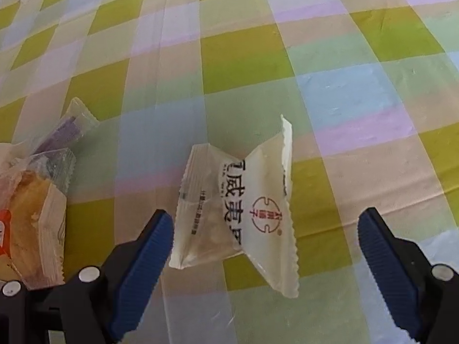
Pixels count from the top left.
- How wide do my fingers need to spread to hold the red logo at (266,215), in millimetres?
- 11 millimetres.
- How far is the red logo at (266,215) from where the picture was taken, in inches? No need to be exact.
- 4 inches.
